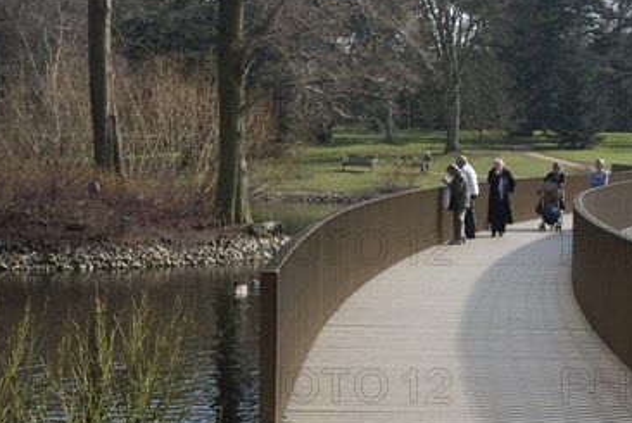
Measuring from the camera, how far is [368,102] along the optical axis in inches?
2184

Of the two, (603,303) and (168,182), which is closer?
(603,303)

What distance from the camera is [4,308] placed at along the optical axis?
68.3 feet

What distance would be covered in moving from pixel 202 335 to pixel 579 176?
21627 mm

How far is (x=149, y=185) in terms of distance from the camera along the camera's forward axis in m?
30.9

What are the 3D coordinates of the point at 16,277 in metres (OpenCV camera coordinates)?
(-6.06, 1.32, 25.54)

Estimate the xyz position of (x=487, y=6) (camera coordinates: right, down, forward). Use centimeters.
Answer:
(917, -1098, 6536)

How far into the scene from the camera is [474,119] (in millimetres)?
69700

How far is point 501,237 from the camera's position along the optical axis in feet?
87.3

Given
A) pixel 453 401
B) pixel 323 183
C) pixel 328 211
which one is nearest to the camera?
pixel 453 401

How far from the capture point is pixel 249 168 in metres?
39.3

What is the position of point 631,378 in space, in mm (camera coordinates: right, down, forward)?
(3045, 1621, 11883)

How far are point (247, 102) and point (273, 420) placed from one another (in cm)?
2286

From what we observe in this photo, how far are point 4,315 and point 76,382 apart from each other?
12184 millimetres

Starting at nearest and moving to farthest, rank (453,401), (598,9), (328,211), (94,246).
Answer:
(453,401), (94,246), (328,211), (598,9)

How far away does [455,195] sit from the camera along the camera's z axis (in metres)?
24.4

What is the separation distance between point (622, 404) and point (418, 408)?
1.79 meters

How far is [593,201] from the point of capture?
74.8ft

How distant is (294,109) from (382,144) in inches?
1602

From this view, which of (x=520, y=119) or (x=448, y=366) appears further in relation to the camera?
(x=520, y=119)

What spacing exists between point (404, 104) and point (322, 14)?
153 feet

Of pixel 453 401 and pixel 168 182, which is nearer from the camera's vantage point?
pixel 453 401

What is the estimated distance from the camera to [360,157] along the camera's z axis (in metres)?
60.3
